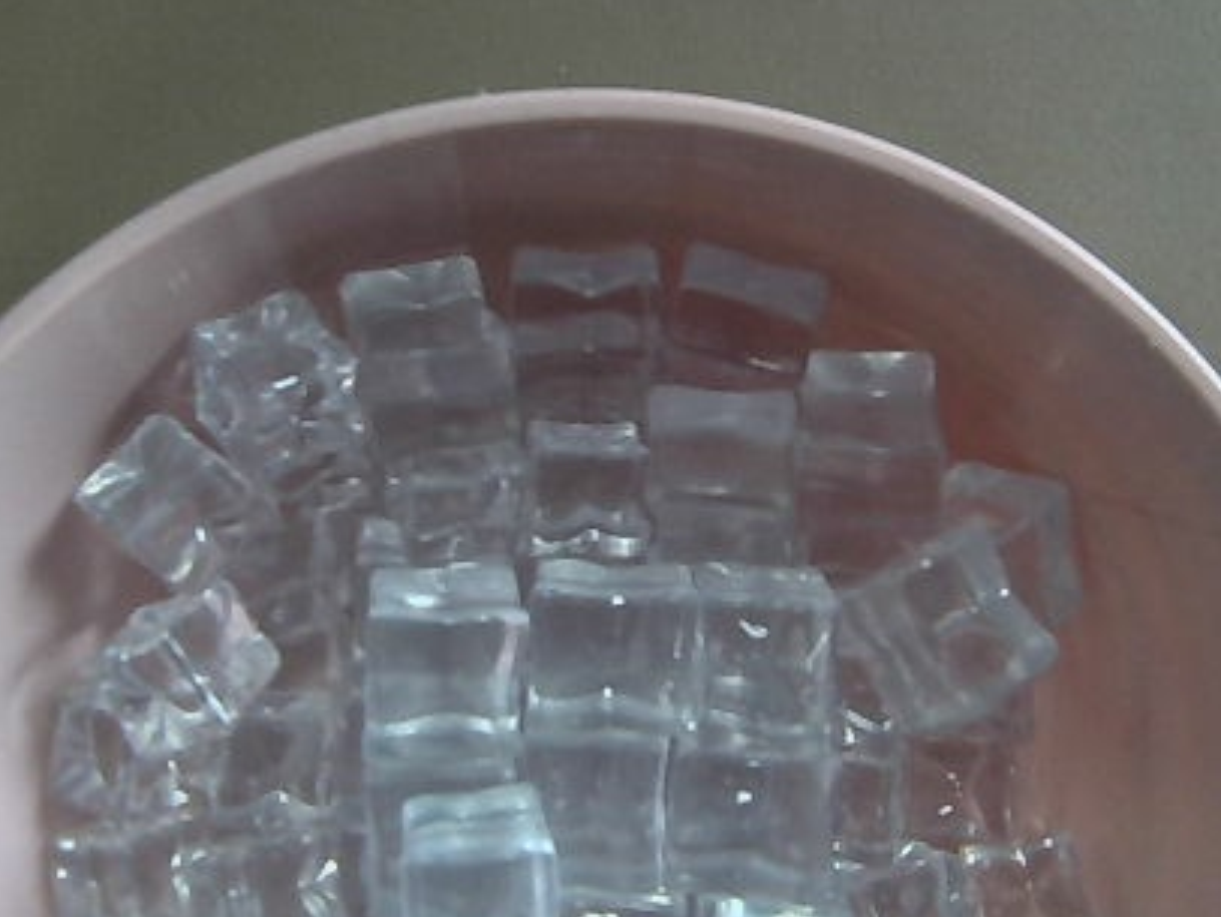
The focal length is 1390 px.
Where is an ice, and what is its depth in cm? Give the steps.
Pixel: (479, 855)
Endpoints: (403, 902), (557, 896)
Size in pixels = sqrt((557 - 403)^2 + (902 - 896)^2) = 154 px
Real size ≈ 2.3 cm
Distance from the camera = focal length * real size / size in pixels = 1390 * 2.3 / 154 = 20.8 cm
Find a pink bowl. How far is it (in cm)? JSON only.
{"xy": [1213, 771], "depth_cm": 20.3}
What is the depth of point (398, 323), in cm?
21.0
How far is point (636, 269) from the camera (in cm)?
21.4
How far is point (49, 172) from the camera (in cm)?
25.3
